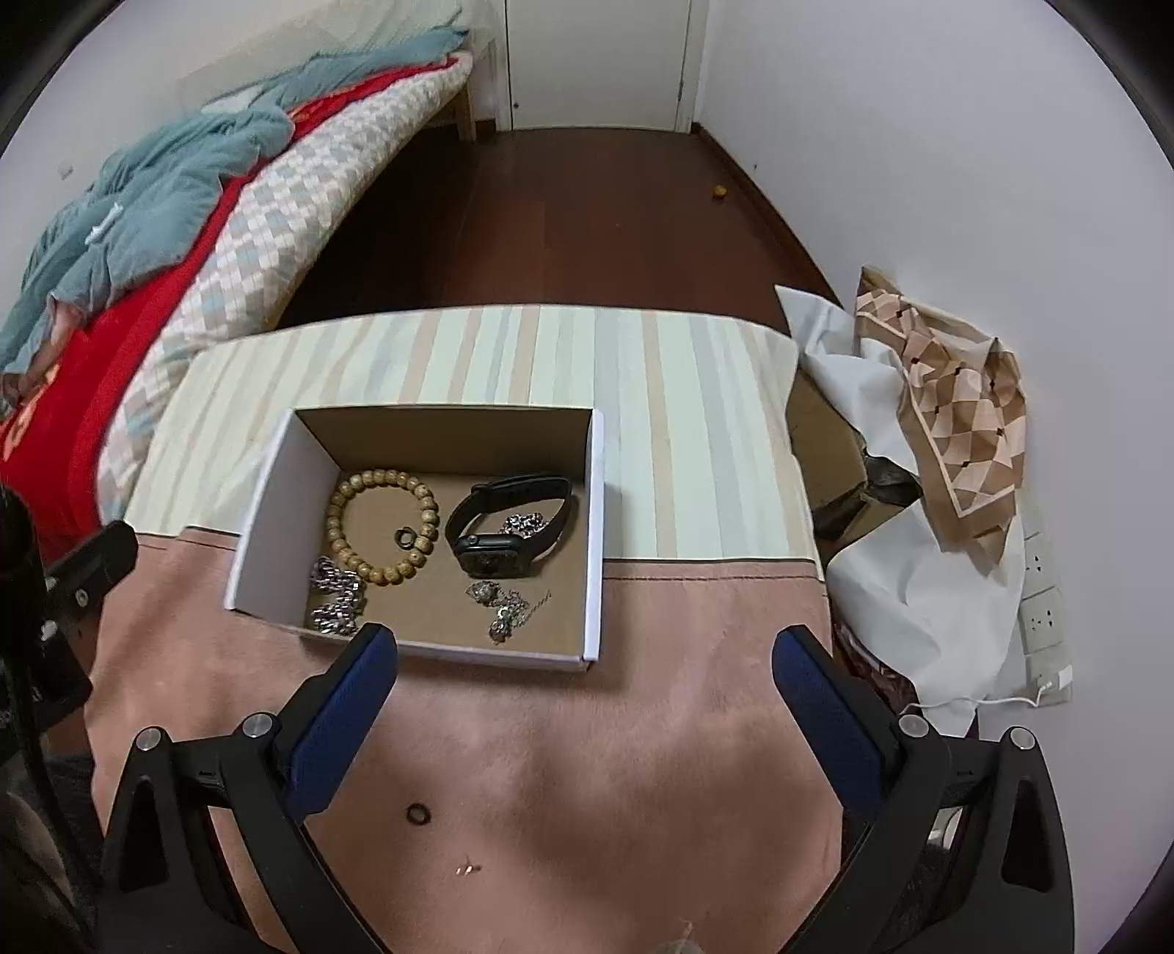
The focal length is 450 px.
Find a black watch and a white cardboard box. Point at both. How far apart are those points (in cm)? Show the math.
Black watch: pixel (483, 555), depth ≈ 23.6 cm
White cardboard box: pixel (450, 445), depth ≈ 24.7 cm
Offset across the image ≈ 6.4 cm
Depth offset = 24.7 - 23.6 = 1.1 cm
Distance = sqrt(offset across the image^2 + depth offset^2) = sqrt(6.4^2 + 1.1^2) = 6.5 cm
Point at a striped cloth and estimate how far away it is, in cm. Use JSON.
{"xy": [690, 392], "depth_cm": 31.4}
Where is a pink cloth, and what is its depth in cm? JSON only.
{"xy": [625, 803], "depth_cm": 19.7}
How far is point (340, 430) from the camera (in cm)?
23.5
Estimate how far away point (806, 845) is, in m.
0.18
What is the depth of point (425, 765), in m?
0.20
